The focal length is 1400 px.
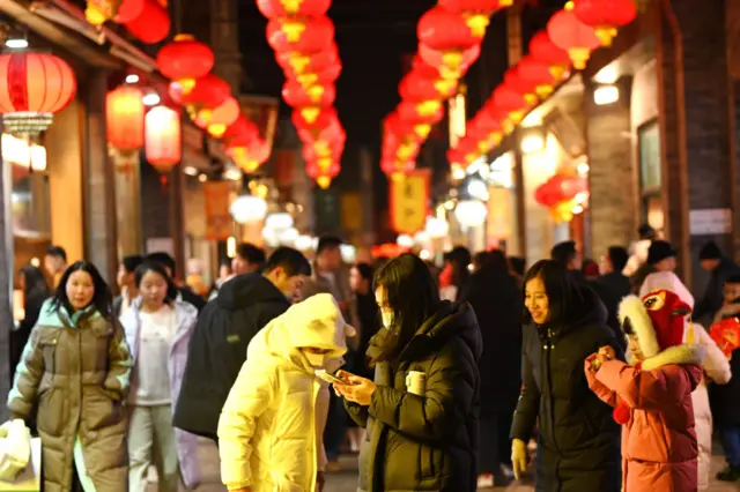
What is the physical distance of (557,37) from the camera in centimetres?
1781

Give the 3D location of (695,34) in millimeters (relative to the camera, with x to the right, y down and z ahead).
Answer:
(4102, -2674, 17594)

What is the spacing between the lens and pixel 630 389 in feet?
21.9

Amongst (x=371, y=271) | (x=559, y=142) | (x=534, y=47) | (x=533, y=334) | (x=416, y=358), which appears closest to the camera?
(x=416, y=358)

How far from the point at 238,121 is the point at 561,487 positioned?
2112 centimetres

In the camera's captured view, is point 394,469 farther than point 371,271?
No

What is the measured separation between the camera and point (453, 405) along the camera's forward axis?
5.82 meters

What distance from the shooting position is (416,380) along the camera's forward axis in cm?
583

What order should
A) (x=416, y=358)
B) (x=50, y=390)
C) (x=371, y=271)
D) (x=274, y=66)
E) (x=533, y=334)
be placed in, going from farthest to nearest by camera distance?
(x=274, y=66), (x=371, y=271), (x=50, y=390), (x=533, y=334), (x=416, y=358)

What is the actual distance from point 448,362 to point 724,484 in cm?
692

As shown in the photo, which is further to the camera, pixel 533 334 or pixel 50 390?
pixel 50 390

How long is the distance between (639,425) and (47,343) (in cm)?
421

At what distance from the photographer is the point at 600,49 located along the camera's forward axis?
22.4 metres

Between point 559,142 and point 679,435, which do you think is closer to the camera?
point 679,435

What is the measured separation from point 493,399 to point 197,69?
8250 millimetres

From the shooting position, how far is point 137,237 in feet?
76.2

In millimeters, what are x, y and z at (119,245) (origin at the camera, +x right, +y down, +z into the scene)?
(-4169, -10, 23250)

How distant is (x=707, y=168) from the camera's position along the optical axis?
58.5ft

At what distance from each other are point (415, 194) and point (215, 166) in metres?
15.1

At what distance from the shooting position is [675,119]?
59.9ft

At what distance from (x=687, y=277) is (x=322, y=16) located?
18.7 ft

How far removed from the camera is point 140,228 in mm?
23531

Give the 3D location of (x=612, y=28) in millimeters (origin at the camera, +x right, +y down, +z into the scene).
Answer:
(2674, -2406, 15414)
